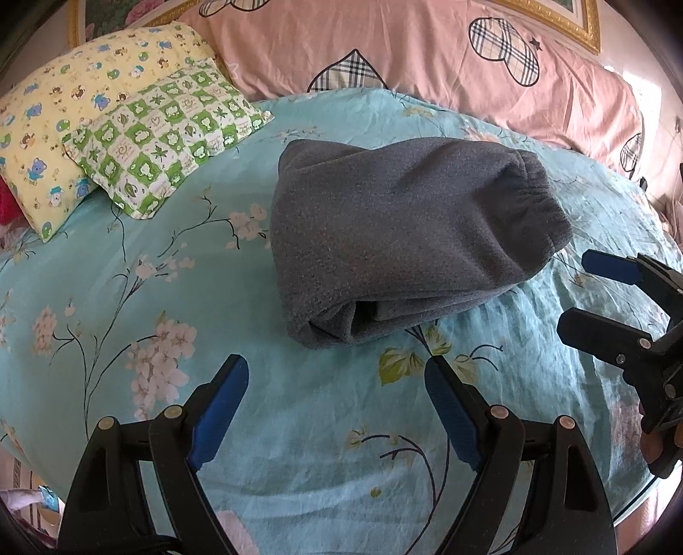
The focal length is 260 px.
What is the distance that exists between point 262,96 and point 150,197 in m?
0.387

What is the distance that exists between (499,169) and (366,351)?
171 mm

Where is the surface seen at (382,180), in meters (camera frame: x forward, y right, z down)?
(0.165, 0.030, -0.070)

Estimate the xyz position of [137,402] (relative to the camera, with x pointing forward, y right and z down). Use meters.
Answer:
(0.133, -0.140, 0.082)

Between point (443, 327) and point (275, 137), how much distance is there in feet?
1.376

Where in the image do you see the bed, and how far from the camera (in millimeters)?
[128, 299], 192 millimeters

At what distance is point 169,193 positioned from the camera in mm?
320

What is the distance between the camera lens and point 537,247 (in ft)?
0.478

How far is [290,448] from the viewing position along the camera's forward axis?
0.126 metres

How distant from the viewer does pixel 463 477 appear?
0.361 ft

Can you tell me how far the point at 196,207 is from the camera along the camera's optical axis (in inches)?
11.13

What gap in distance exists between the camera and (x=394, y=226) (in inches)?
5.89

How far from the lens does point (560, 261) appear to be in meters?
0.220

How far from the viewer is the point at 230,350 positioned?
16.7 centimetres

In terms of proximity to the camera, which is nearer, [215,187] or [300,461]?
[300,461]

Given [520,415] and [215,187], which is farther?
[215,187]

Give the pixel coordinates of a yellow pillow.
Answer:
[55, 119]

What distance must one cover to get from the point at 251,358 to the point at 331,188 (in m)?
0.122

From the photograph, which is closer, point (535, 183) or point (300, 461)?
point (300, 461)
